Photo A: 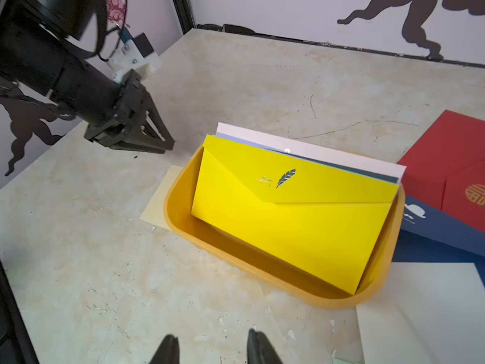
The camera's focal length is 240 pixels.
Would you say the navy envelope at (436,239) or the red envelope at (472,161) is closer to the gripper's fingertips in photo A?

The navy envelope.

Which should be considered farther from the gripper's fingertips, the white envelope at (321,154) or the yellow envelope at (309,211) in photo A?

The white envelope.

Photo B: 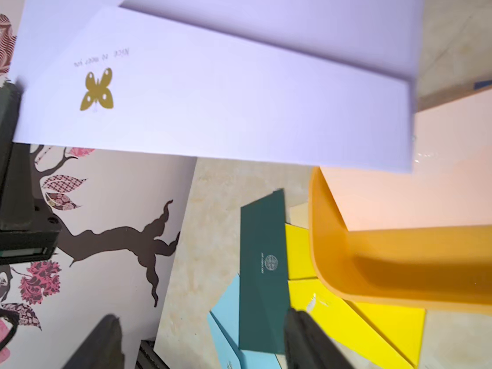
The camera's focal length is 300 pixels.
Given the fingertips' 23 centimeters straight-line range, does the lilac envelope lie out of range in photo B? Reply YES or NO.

NO.

